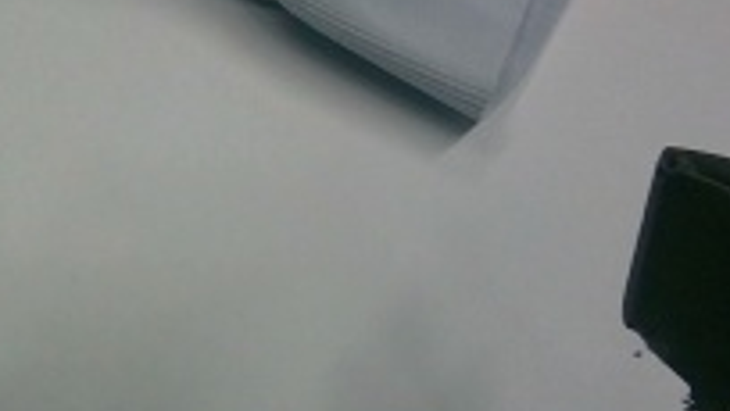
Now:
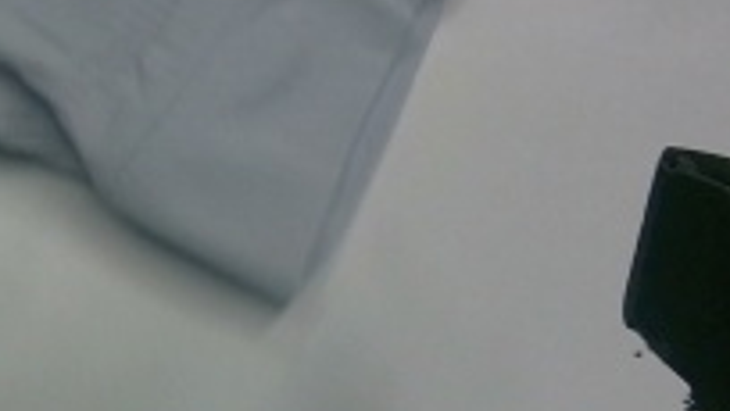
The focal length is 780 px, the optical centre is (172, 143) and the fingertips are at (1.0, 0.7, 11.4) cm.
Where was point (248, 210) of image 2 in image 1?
[428, 29]
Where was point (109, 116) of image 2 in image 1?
out of view
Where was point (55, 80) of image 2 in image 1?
out of view
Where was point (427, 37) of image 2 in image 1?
out of view
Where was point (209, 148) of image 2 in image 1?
out of view
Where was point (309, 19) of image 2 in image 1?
out of view
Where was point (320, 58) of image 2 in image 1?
out of view
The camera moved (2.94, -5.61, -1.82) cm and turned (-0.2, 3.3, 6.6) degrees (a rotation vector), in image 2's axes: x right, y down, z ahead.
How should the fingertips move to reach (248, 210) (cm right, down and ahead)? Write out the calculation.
Match in image 1: (428, 29)
Lens distortion: small
With the camera's turn undone = (428, 29) rotated by (0.2, -3.3, -6.6) degrees = (365, 2)
Shift in y = 2 - 210 = -208 px
Pixels from centre = 2 - 143 = -141 px
Depth = (focal length × move down - pixels from centre × move ahead) / shift = (780 × (-5.61) - (-141) × (-1.82)) / (-208) = (-4375.8 - 256.62) / (-208) = -4632.42 / (-208) = 22.3 cm
Right of the camera = (x - centre x) × depth / focal length = (248 - 172) × 22.3 / 780 = 2.2 cm
Down from the camera = (y - centre y) × depth / focal length = (210 - 143) × 22.3 / 780 = 1.9 cm
From the fingertips = (right, down, depth) - fingertips = (2.2, 1.9, 22.3) - (1.0, 0.7, 11.4) = (1.2, 1.2, 10.9) cm
Would the fingertips close on that exact spot? no
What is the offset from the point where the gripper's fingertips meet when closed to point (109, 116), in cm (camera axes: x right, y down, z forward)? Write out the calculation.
Match in image 1: out of view, so can't triangulate
Depth ≈ 22.9 cm
Right of the camera = (x - centre x) × depth / focal length = (109 - 172) × 22.9 / 780 = -1.8 cm
Down from the camera = (y - centre y) × depth / focal length = (116 - 143) × 22.9 / 780 = -0.8 cm
From the fingertips = (right, down, depth) - fingertips = (-1.8, -0.8, 22.9) - (1.0, 0.7, 11.4) = (-2.8, -1.5, 11.5) cm
Would the fingertips close on that exact spot? no
